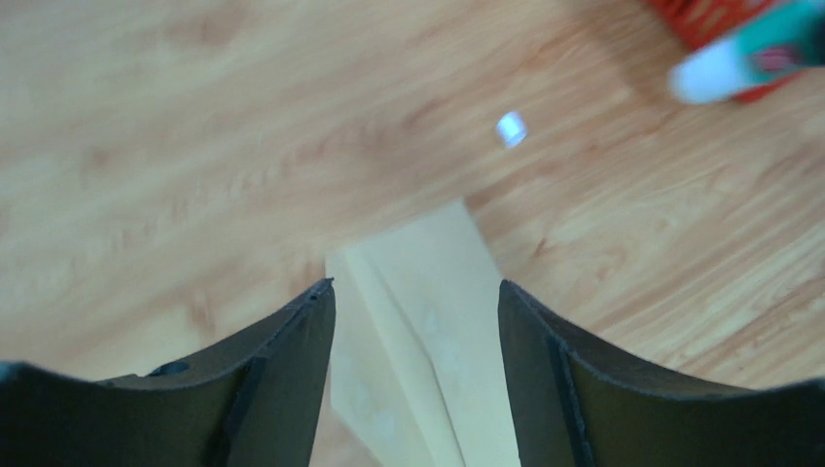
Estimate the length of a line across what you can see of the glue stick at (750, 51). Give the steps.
True size ≈ 1.9 cm
Opposite edges: (742, 26), (762, 85)
Size in pixels = √((762 − 742)² + (85 − 26)²) = 62 px
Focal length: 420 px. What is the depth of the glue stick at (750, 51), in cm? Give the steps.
Distance from the camera = focal length × true size ÷ size in pixels = 420 × 1.9 ÷ 62 = 12.9 cm
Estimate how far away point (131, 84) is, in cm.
39.7
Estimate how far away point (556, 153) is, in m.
0.38
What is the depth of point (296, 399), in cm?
9.9
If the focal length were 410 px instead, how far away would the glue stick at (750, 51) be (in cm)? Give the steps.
Distance from the camera = focal length × true size ÷ size in pixels = 410 × 1.9 ÷ 62 = 12.6 cm
